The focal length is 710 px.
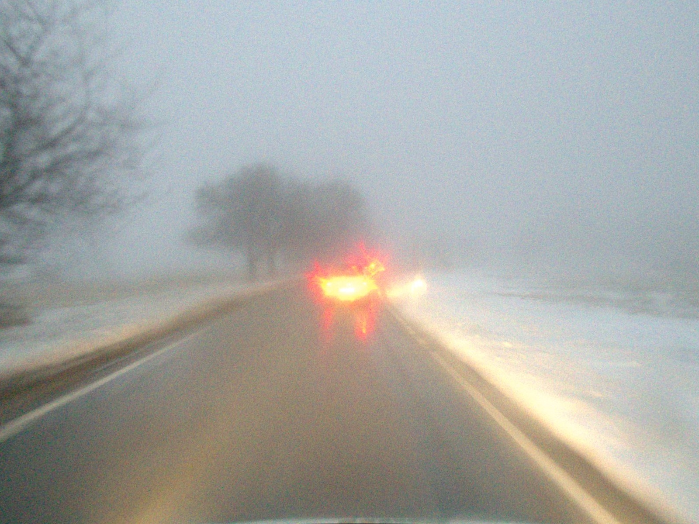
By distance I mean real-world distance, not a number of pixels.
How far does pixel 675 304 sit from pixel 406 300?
941cm

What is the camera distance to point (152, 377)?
908cm

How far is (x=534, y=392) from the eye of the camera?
25.4 ft

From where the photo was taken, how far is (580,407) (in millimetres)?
7020

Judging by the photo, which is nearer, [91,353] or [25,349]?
[25,349]

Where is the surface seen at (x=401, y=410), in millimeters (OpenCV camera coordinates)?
(521, 1431, 7116)

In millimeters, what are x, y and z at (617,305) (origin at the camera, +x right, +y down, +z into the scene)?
(9301, 1438, 24374)

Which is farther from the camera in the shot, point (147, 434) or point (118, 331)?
point (118, 331)

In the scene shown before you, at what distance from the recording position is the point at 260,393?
8.07 meters

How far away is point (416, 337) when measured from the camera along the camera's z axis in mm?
14295

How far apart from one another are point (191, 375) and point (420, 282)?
15.5 m

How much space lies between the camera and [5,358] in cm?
968

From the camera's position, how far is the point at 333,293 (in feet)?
78.4

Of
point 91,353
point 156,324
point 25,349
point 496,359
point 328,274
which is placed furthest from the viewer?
point 328,274

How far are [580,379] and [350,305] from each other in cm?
1519

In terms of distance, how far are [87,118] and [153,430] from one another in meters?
9.71

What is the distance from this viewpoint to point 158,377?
29.6ft

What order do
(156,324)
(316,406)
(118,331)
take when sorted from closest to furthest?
1. (316,406)
2. (118,331)
3. (156,324)

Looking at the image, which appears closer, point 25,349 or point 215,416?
point 215,416

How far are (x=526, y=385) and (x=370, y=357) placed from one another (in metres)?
3.37

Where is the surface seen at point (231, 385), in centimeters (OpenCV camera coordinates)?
(-142, 141, 850)

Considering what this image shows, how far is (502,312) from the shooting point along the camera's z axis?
802 inches

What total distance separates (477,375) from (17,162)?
28.1 ft
